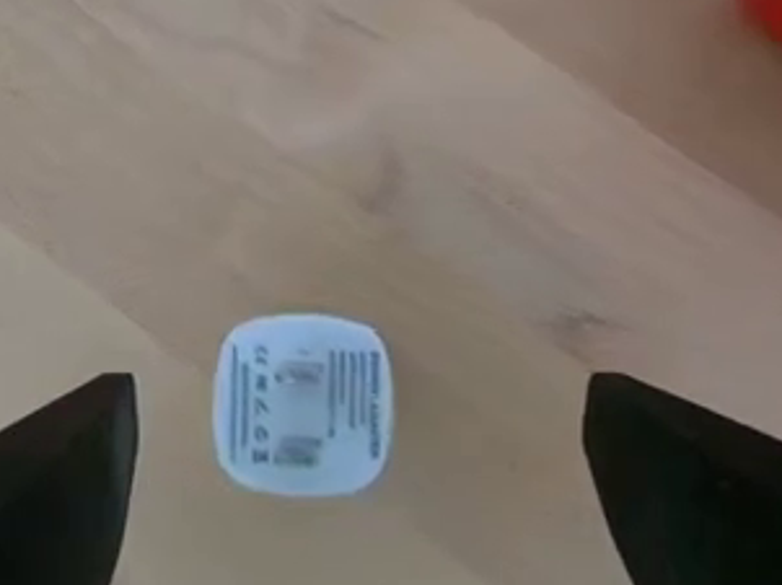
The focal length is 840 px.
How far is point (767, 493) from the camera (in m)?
0.073
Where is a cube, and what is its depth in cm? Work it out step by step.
Pixel: (301, 407)
Edges: (302, 314), (302, 495)
Size in pixels = 495 − 314 = 181 px
Physical size ≈ 2.8 cm
Depth = focal length × physical size / size in pixels = 840 × 2.8 / 181 = 13.0 cm
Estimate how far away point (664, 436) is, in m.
0.088
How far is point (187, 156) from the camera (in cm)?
17.5
